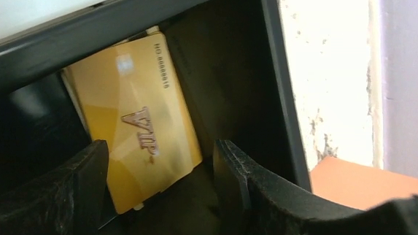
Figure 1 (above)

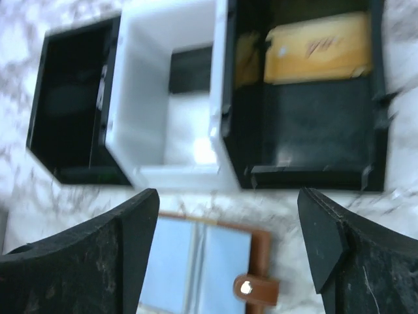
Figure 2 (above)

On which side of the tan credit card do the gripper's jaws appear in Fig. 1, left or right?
right
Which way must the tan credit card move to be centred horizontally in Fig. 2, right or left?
left
